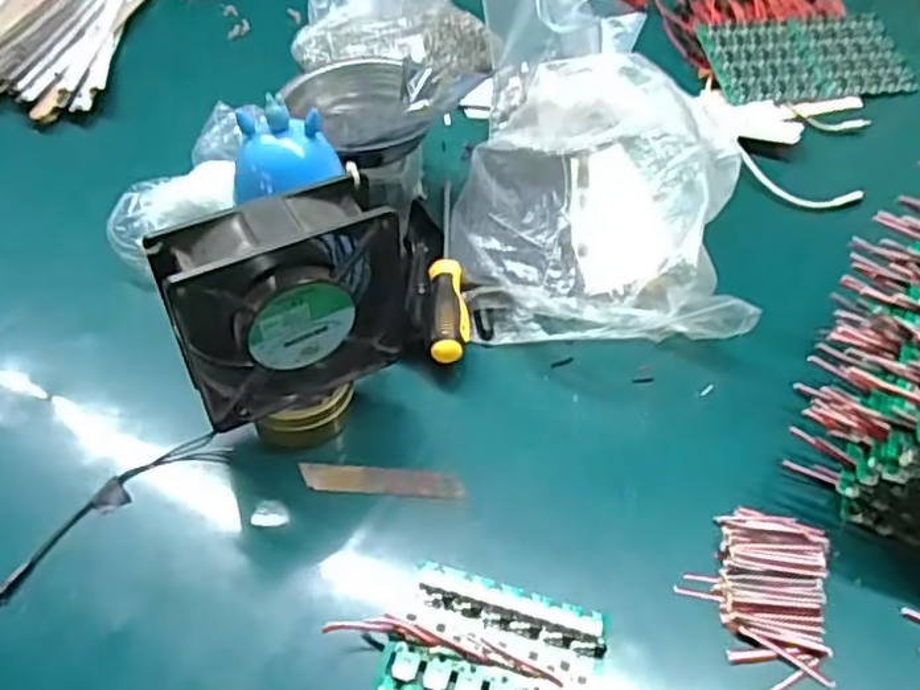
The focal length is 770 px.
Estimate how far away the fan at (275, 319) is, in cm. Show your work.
Edges: (171, 328), (401, 245)
Real size across the line of sight ≈ 13.5 cm
Size in the image = √((401 - 171)² + (328 - 245)²) = 245 px
Depth = focal length · real size / size in the image = 770 · 13.5 / 245 = 42.4 cm
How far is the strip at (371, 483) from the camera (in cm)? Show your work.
Edges: (301, 476), (462, 486)
Real size across the line of sight ≈ 9.7 cm
Size in the image = √((462 - 301)² + (486 - 476)²) = 161 px
Depth = focal length · real size / size in the image = 770 · 9.7 / 161 = 46.4 cm
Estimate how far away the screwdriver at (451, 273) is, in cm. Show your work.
Edges: (447, 181), (450, 365)
Real size across the line of sight ≈ 13.4 cm
Size in the image = √((450 - 447)² + (365 - 181)²) = 184 px
Depth = focal length · real size / size in the image = 770 · 13.4 / 184 = 56.1 cm
